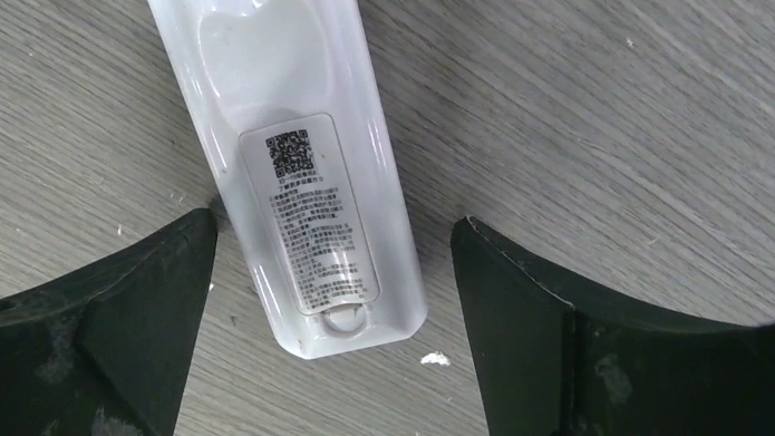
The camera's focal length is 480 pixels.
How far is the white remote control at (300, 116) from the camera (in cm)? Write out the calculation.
Physical size: about 4.7 cm
Edge pixels: (200, 141), (379, 97)
Apparent size = sqrt((379 - 200)^2 + (141 - 97)^2) = 184 px
Depth = focal length * physical size / apparent size = 480 * 4.7 / 184 = 12.3 cm
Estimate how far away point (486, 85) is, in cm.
13.8
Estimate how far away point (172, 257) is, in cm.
10.9
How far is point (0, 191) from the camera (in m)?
0.149
